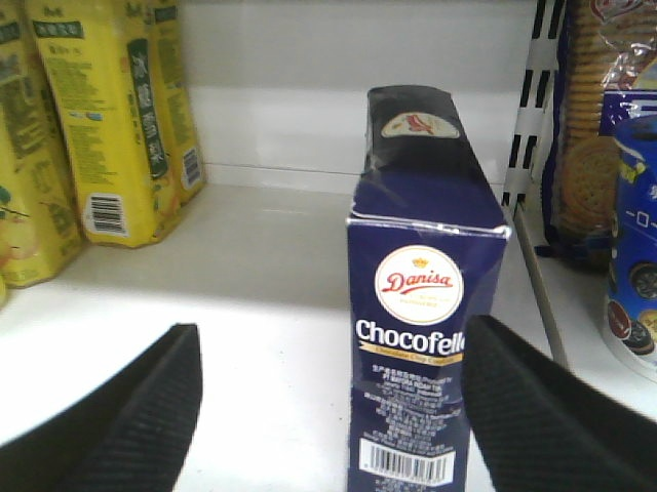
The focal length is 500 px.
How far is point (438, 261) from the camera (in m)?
0.13
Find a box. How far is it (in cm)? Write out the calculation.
Position in the image: (427, 230)
Edges: (350, 289), (494, 289)
Size in the image = 494 - 350 = 144 px
Real size ≈ 3.9 cm
Depth = focal length × real size / size in the image = 500 × 3.9 / 144 = 13.5 cm
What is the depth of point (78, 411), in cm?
7.6
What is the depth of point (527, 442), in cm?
8.5
